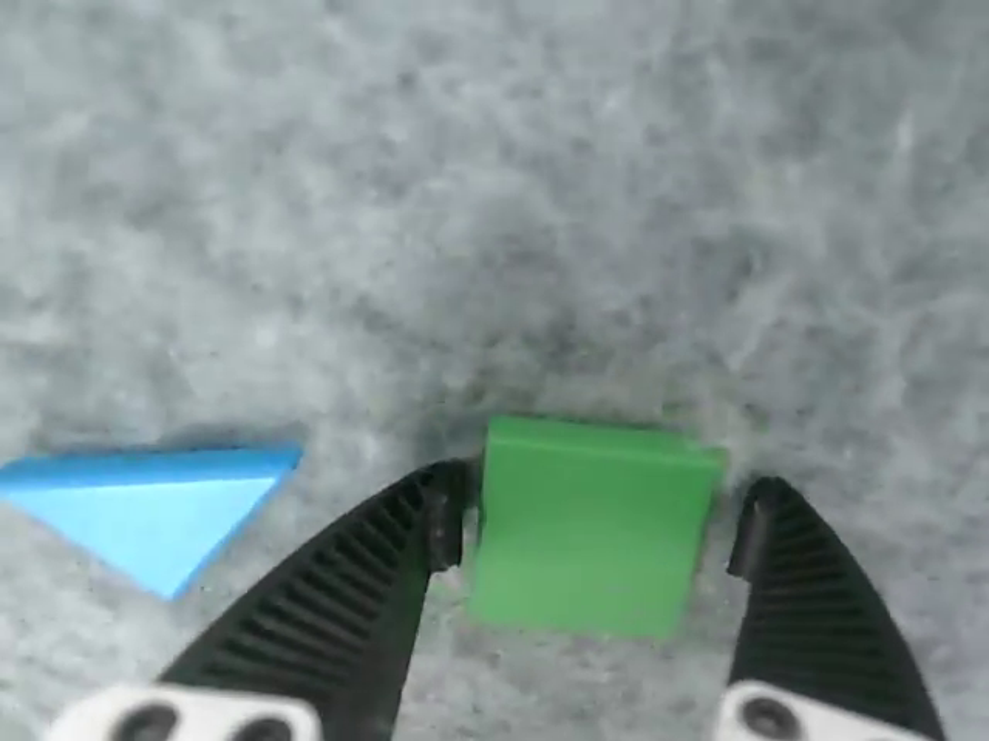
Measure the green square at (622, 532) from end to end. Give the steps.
Physical size ~ 3.6 cm
Endpoints: (483, 517), (701, 541)
Size in pixels = sqrt((701 - 483)**2 + (541 - 517)**2) = 219 px
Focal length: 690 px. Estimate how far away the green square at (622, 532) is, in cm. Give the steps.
Depth = focal length * physical size / size in pixels = 690 * 3.6 / 219 = 11.3 cm
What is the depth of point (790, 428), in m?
0.11
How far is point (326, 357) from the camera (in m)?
0.11
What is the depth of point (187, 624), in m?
0.13
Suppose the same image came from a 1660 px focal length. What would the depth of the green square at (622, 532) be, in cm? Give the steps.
Depth = focal length * physical size / size in pixels = 1660 * 3.6 / 219 = 27.3 cm
